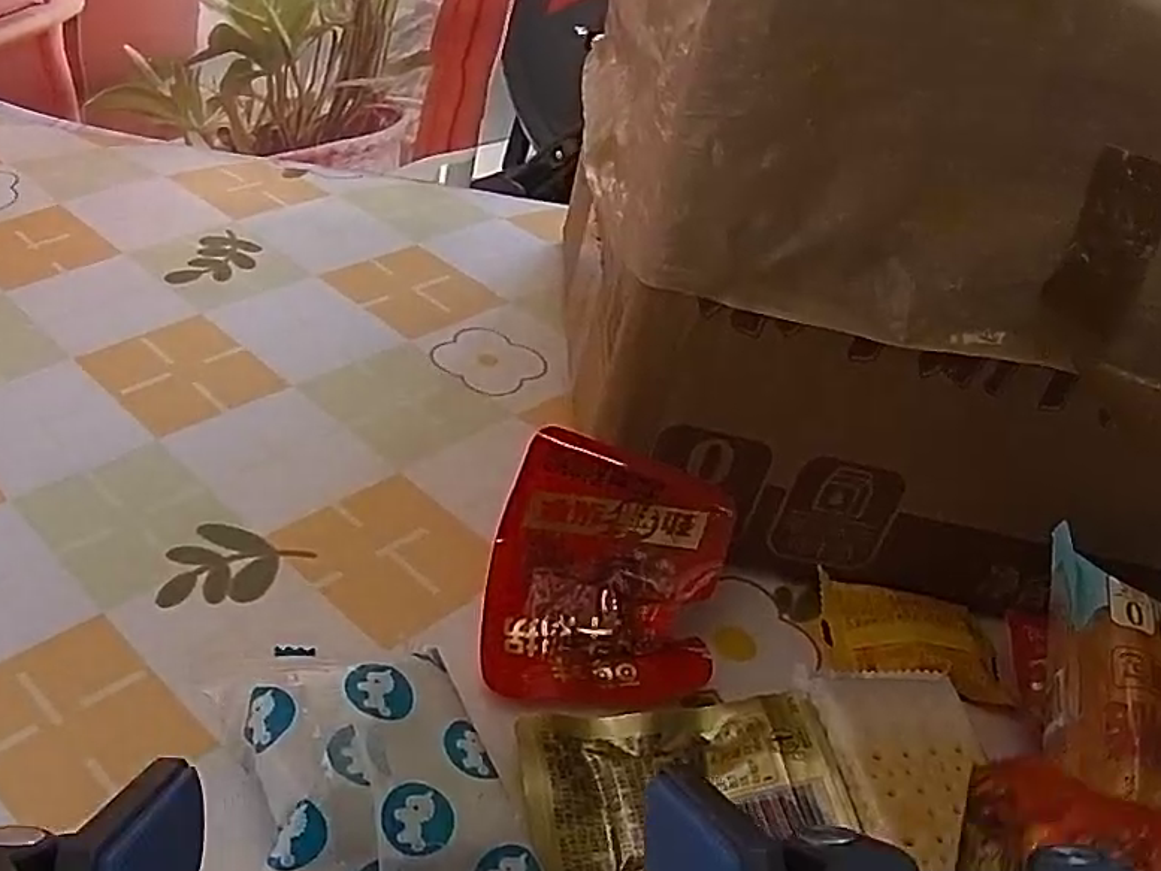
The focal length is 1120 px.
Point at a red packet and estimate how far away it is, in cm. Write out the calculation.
Location: (610, 538)
Edges: (588, 704), (625, 453)
Apparent size = sqrt((625 - 588)^2 + (704 - 453)^2) = 254 px
Actual size ≈ 7.3 cm
Depth = focal length * actual size / apparent size = 1120 * 7.3 / 254 = 32.2 cm
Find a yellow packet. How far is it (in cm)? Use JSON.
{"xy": [868, 626], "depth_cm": 32.8}
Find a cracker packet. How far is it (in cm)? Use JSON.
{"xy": [395, 820], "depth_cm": 23.8}
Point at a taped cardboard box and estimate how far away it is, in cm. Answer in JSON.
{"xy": [983, 208], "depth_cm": 25.1}
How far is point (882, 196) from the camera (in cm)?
25.6
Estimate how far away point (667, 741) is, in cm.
29.2
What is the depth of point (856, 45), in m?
0.232
